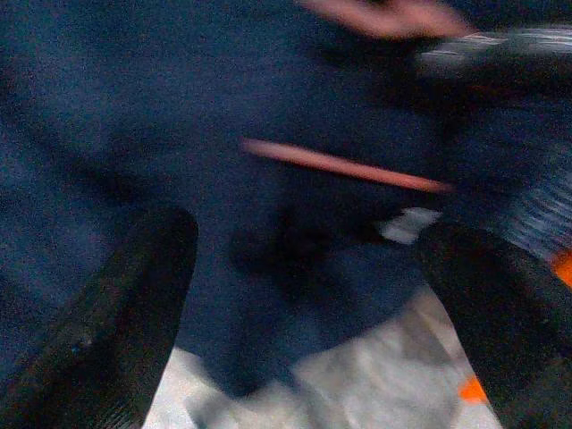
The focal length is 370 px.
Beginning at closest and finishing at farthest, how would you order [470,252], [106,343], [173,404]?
1. [106,343]
2. [470,252]
3. [173,404]

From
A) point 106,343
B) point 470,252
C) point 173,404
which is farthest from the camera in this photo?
point 173,404

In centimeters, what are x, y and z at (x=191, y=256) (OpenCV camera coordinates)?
(-2.6, 1.2, 9.9)

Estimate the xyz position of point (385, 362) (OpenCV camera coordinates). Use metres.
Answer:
(0.236, 0.363, 0.875)

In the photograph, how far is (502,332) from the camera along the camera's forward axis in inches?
2.72

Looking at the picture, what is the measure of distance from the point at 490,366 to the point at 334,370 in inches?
32.98

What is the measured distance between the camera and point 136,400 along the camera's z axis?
0.219 ft

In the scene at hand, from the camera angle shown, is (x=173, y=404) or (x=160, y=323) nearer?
(x=160, y=323)

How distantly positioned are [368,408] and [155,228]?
86.0 centimetres

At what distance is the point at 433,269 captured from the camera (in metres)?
0.10

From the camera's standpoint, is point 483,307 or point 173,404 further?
point 173,404

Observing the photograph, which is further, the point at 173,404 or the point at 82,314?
the point at 173,404

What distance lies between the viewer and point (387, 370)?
86.3 cm

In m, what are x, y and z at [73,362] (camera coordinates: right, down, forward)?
(-0.032, 0.022, 0.053)

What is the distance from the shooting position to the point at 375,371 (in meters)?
0.86

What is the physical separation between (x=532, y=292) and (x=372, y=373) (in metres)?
0.88

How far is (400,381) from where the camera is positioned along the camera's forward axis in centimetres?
85.2

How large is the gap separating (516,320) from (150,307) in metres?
0.07

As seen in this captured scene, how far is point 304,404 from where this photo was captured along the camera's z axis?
77.7 cm

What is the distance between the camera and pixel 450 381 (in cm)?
87.8

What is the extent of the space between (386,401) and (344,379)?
4.12 inches

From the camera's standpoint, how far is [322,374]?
82.7cm
